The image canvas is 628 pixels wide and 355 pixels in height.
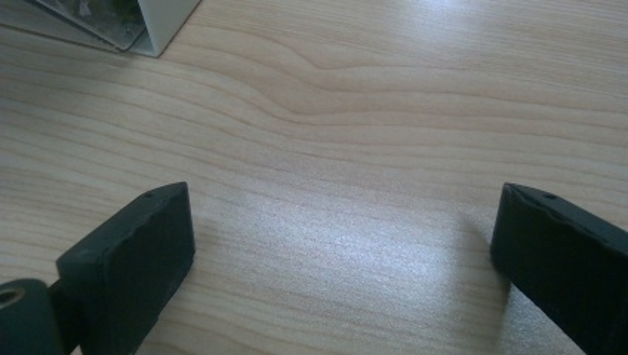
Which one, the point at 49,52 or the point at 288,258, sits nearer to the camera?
the point at 288,258

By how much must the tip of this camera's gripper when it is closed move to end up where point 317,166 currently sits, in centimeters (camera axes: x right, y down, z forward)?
(-0.7, -1.0, 0.2)

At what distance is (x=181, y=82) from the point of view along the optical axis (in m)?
0.13

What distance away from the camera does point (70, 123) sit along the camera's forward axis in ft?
0.40

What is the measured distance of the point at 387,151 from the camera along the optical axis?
117 mm

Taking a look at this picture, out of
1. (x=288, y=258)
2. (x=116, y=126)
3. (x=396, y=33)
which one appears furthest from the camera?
(x=396, y=33)

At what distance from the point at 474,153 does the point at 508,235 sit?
4.4 centimetres

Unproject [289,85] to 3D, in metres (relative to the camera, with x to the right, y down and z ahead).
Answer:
(-0.010, -0.037, 0.130)

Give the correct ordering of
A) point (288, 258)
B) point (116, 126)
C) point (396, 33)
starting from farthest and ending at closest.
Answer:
point (396, 33) > point (116, 126) > point (288, 258)

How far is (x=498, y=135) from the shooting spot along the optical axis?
0.12 m

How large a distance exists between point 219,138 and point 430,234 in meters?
0.08

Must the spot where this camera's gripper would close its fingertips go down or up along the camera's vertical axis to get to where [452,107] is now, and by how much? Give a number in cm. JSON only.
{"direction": "up", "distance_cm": 3.4}

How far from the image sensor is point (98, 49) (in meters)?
0.14

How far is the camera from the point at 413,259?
0.329ft

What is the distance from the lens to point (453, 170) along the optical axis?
114 millimetres

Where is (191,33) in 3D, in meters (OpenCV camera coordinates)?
(-0.055, -0.065, 0.144)

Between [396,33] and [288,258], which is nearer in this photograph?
[288,258]

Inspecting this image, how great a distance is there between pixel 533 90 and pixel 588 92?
22 millimetres

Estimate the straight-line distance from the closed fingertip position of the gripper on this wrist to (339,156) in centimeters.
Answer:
1.5

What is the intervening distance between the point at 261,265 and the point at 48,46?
0.450 feet

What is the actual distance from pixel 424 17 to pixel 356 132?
72mm

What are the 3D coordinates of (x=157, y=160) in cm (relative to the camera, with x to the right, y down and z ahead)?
(-5.6, -0.6, 11.6)

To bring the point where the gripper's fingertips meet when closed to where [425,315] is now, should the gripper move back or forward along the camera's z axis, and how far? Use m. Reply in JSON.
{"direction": "back", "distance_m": 0.019}

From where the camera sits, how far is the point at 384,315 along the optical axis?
9.3cm

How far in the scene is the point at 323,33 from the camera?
0.469ft

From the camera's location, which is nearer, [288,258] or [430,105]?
[288,258]
